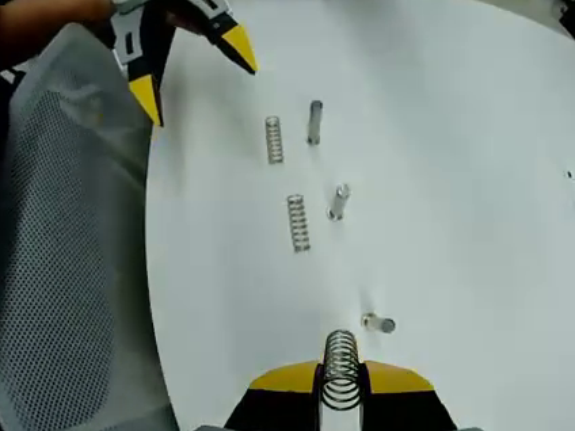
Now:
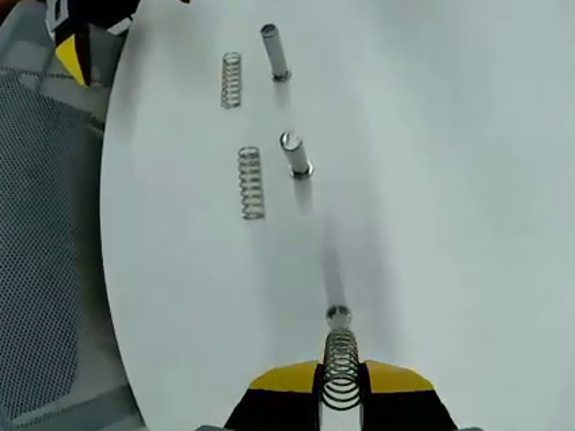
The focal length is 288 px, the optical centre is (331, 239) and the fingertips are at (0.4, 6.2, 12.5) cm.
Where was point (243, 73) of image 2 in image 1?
[281, 134]
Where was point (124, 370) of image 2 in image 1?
[165, 390]
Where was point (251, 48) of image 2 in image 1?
[285, 112]
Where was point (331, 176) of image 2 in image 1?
[357, 219]
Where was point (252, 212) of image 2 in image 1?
[301, 245]
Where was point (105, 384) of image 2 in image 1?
[145, 403]
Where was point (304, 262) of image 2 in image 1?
[340, 285]
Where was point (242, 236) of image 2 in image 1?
[291, 265]
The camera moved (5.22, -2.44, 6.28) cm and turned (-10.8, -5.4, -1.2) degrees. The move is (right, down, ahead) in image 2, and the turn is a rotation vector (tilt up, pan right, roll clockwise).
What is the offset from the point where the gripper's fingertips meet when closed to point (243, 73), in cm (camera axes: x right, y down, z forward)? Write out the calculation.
In image 1: (281, 134)
Lens distortion: too large to triangulate
Depth by eye ≈ 20.8 cm
Right of the camera ≈ -7.5 cm
Down from the camera ≈ -14.1 cm
From the fingertips = (right, down, depth) − fingertips = (-7.5, -14.1, 20.8) − (0.4, 6.2, 12.5) = (-7.9, -20.3, 8.3) cm
If I closed now, would that point be between the fingertips? no
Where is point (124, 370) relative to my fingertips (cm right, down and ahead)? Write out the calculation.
In image 1: (165, 390)
Lens distortion: too large to triangulate
Depth by eye ≈ 21.0 cm
Right of the camera ≈ -20.7 cm
Down from the camera ≈ 13.1 cm
From the fingertips = (right, down, depth) − fingertips = (-20.7, 13.1, 21.0) − (0.4, 6.2, 12.5) = (-21.1, 6.9, 8.5) cm
If I closed now, would that point be between the fingertips? no
